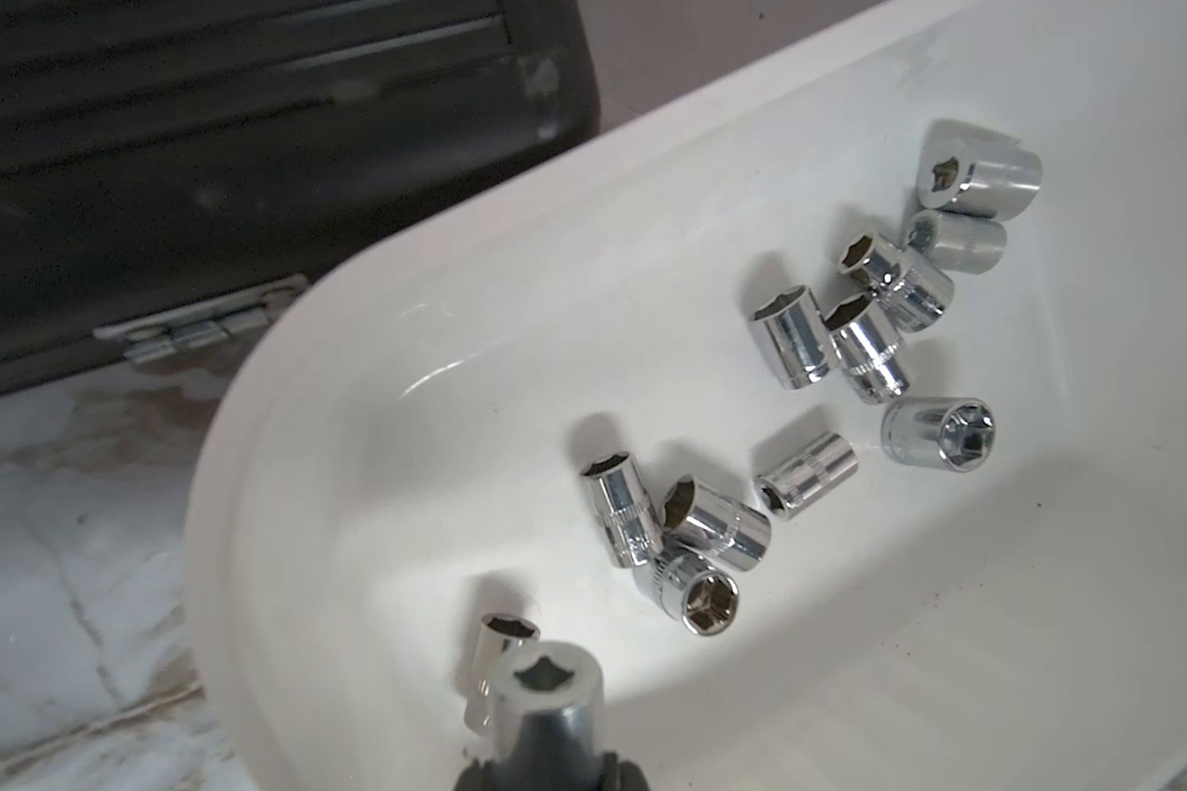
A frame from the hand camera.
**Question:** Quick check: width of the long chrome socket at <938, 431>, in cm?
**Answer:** around 1.8cm

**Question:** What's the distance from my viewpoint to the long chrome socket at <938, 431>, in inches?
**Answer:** around 6.3in

